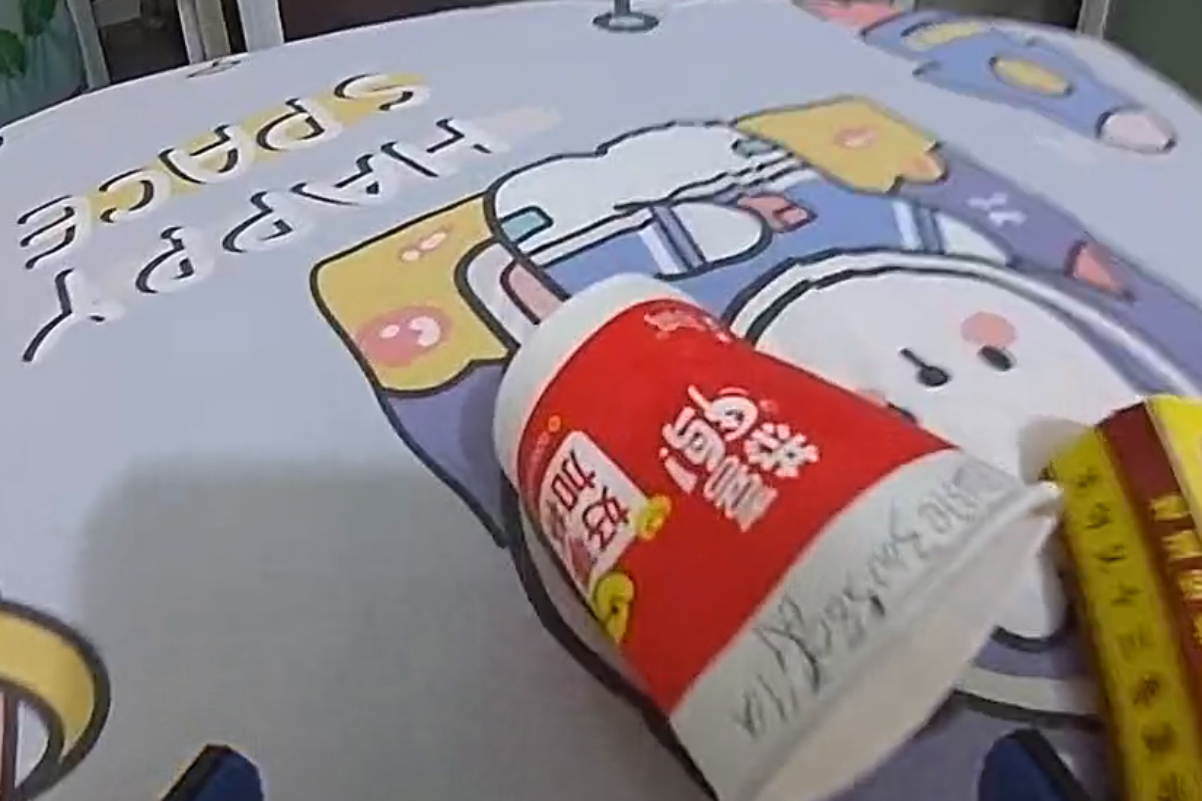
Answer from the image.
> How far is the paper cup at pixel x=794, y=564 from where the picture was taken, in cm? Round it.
Approximately 12 cm.
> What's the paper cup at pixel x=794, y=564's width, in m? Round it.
Approximately 0.06 m.
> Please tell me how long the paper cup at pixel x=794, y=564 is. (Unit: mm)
Approximately 98 mm.
